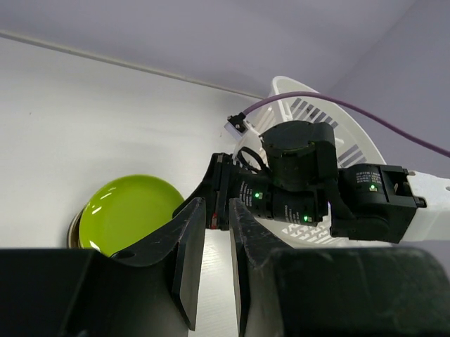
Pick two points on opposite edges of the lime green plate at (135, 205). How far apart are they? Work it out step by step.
Real size ≈ 15.4 cm
Edges: (79, 239), (168, 184)
Size in pixels = sqrt((168 - 79)^2 + (239 - 184)^2) = 105 px
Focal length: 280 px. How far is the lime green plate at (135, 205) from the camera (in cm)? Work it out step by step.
Depth = focal length * real size / size in pixels = 280 * 15.4 / 105 = 41.1 cm
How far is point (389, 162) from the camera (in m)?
0.840
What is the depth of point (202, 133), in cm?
64.9
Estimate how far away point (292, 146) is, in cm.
25.2
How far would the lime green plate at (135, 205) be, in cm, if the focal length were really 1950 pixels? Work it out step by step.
Depth = focal length * real size / size in pixels = 1950 * 15.4 / 105 = 286.0 cm
